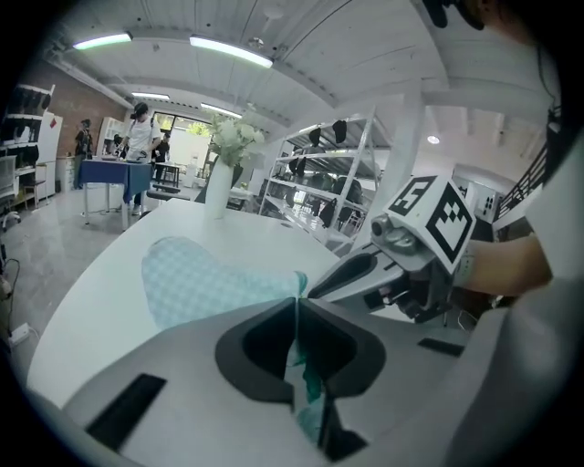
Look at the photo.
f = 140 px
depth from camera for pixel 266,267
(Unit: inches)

11.1

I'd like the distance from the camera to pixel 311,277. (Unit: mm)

303

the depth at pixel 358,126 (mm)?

1197

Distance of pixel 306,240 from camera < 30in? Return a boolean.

true

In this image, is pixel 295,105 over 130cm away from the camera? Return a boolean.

true

